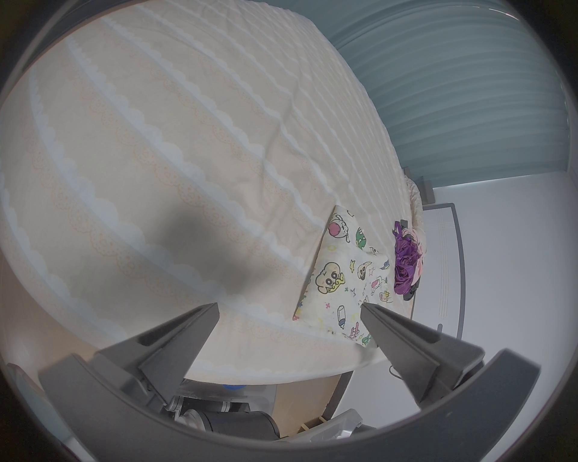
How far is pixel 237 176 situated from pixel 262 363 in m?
0.221

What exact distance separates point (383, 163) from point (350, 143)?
1.240ft

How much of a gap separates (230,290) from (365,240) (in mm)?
272

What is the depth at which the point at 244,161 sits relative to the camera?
0.165 m

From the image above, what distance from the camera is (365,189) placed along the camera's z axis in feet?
1.331

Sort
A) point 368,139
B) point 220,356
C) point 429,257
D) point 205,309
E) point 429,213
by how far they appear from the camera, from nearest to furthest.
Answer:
point 205,309 → point 220,356 → point 368,139 → point 429,257 → point 429,213

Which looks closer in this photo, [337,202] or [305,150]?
[305,150]

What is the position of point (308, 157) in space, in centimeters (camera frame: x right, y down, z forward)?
(3.3, -12.1, 24.3)

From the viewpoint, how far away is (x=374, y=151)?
1.787 feet

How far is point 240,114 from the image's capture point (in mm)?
165

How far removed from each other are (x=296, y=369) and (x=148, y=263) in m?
0.240

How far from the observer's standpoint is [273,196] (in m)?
0.189

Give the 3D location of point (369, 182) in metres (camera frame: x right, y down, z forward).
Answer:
(0.251, -0.152, 0.441)

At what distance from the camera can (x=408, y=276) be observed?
55.8cm

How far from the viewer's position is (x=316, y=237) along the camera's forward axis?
23.7cm

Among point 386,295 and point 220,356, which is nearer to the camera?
point 220,356

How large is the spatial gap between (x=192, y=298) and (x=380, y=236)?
1.688 ft

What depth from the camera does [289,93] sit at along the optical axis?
0.759ft

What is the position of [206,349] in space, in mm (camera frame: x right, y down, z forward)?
(-79, 113, 117)

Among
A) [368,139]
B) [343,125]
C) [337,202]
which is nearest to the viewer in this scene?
[337,202]

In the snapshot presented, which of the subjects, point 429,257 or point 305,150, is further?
point 429,257

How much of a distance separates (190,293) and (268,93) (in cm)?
29.0

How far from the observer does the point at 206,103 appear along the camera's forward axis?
134 mm
